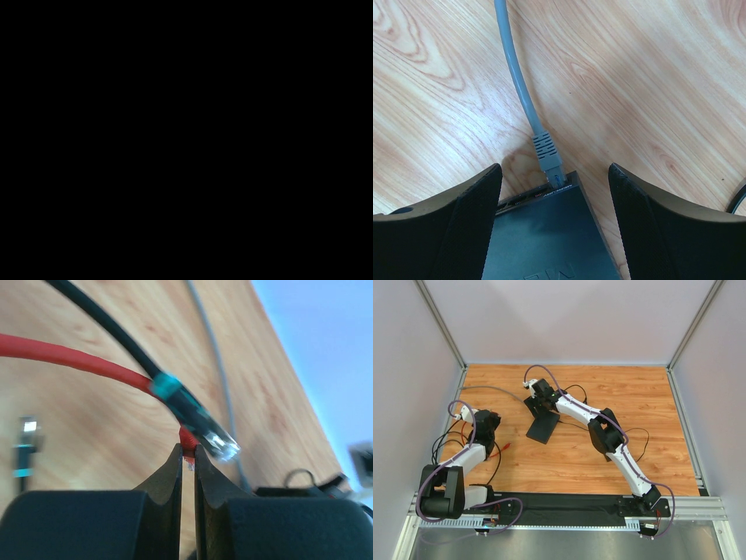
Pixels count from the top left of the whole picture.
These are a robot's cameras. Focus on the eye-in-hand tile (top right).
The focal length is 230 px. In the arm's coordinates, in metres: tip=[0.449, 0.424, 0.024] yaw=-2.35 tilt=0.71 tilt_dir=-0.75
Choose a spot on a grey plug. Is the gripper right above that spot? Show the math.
Grey plug: pixel (549, 161)
Where the gripper would land: (555, 169)
Offset right in the picture ≈ -0.003 m
Offset up in the picture ≈ 0.010 m
Picture right, in the arm's axes = (cos(yaw), sin(yaw)) = (cos(-2.35), sin(-2.35)) = (-0.703, -0.711)
Picture up, in the arm's axes = (-sin(yaw), cos(yaw)) = (0.711, -0.703)
Move = offset right × picture right + offset up × picture up = -0.003 × (-0.703, -0.711) + 0.010 × (0.711, -0.703) = (0.009, -0.005) m
Target = tip + move = (0.449, 0.424) + (0.009, -0.005) = (0.458, 0.419) m
Distance to move = √(0.009² + (-0.005)²) = 0.010 m
Lined up (within 0.02 m)? 0.010 < 0.02, so yes
